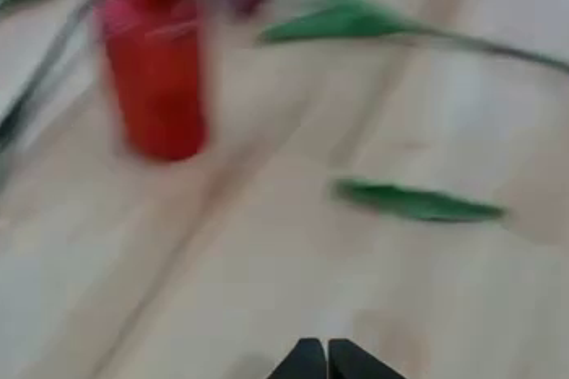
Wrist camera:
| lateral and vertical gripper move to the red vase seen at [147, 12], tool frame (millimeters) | left 72, up 84 |
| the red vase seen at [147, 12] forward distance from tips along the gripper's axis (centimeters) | 17 |
